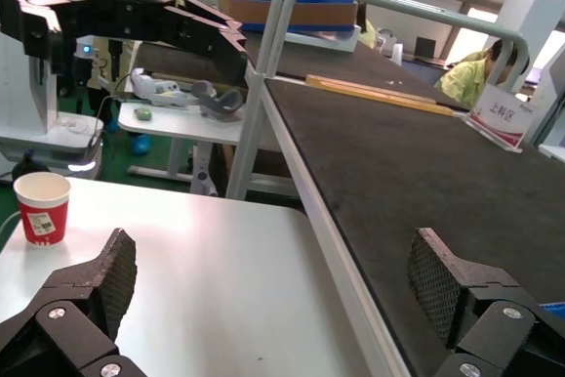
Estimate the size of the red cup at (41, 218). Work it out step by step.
True span: about 11.9 cm
Edge pixels: (41, 172), (41, 245)
Apparent span = 245 - 172 = 73 px
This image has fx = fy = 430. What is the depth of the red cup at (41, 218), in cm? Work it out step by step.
Depth = focal length * true span / apparent span = 430 * 11.9 / 73 = 70.1 cm
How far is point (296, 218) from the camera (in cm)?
92.7
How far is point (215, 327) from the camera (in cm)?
62.7
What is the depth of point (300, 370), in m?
0.589
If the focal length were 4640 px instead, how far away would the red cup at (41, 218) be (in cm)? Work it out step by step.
Depth = focal length * true span / apparent span = 4640 * 11.9 / 73 = 756.4 cm
